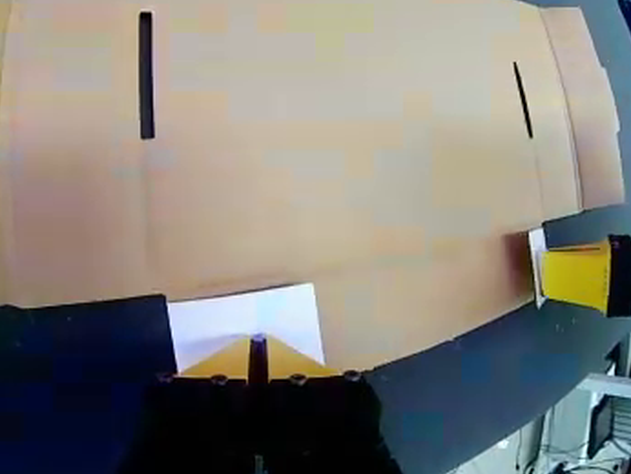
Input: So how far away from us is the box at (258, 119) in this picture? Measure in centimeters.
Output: 11.5 cm
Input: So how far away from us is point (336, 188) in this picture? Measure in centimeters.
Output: 12.6 cm
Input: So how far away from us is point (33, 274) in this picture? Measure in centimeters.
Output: 8.6 cm
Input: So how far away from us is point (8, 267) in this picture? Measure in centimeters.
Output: 8.2 cm
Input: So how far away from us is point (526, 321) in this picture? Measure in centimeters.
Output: 17.5 cm
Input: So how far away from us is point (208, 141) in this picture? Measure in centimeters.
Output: 10.8 cm
